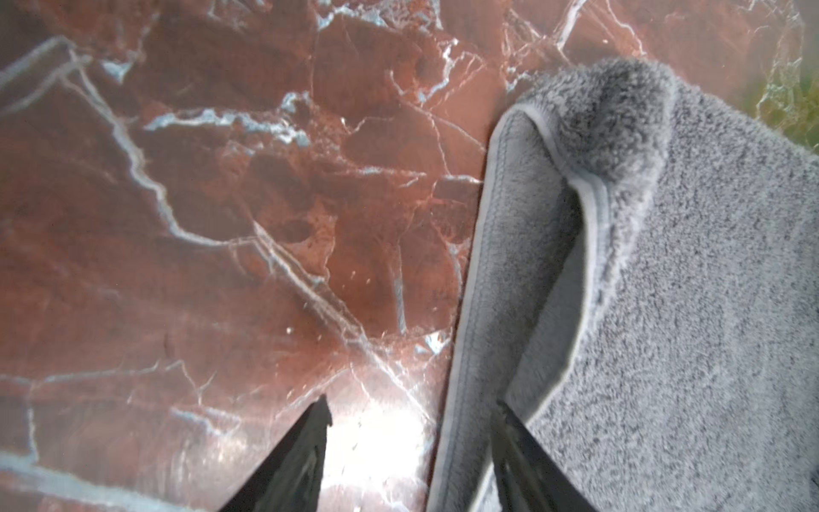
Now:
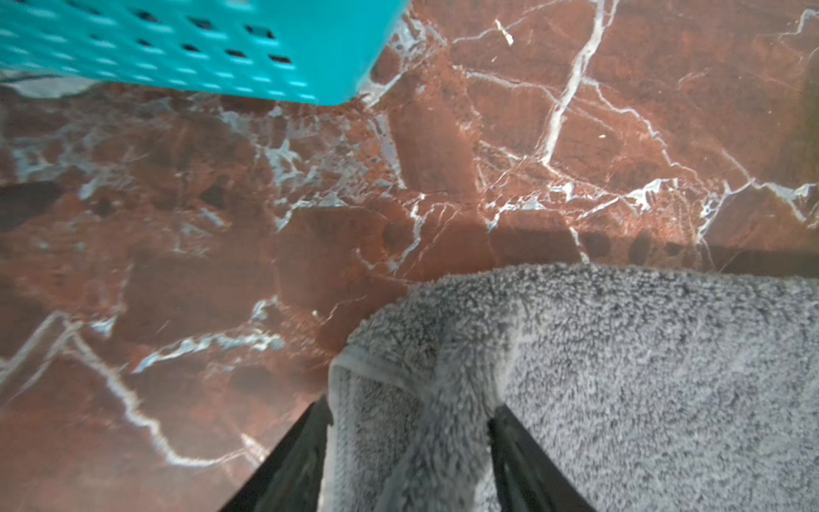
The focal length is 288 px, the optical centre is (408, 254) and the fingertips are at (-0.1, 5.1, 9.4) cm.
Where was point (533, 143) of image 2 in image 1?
[552, 27]
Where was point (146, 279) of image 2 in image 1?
[172, 33]
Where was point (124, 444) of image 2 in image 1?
[123, 203]
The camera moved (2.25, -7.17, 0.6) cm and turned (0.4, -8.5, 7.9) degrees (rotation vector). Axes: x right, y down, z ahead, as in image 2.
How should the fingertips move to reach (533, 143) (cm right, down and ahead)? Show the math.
Match in image 1: (552, 27)
Lens distortion: small
Without the rotation = (552, 27) rotated by (-0.4, 8.5, -7.9) degrees = (572, -10)
Shift in y = -10 - 143 = -153 px
Pixels from centre = -10 - 254 = -264 px
Depth = (focal length · move down - pixels from centre · move ahead) / shift = (288 · (-7.17) - (-264) · 0.6) / (-153) = (-2064.96 - (-158.4)) / (-153) = -1906.56 / (-153) = 12.5 cm
Right of the camera ≈ 5.4 cm
Down from the camera ≈ -4.5 cm
From the fingertips = (right, down, depth) - fingertips = (5.4, -4.5, 12.5) - (-0.1, 5.1, 9.4) = (5.5, -9.6, 3.1) cm
Is that point where the fingertips would close? no
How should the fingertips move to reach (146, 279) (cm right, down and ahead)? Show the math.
Match in image 1: (172, 33)
Lens distortion: small, but non-square pixels can throw off triangulation
Depth by eye ≈ 11.1 cm
Right of the camera = (x - centre x) · depth / focal length = (146 - 408) · 11.1 / 288 = -10.1 cm
Down from the camera = (y - centre y) · depth / focal length = (279 - 254) · 11.1 / 288 = 1.0 cm
From the fingertips = (right, down, depth) - fingertips = (-10.1, 1.0, 11.1) - (-0.1, 5.1, 9.4) = (-10.0, -4.1, 1.7) cm
Is that point where the fingertips would close? no
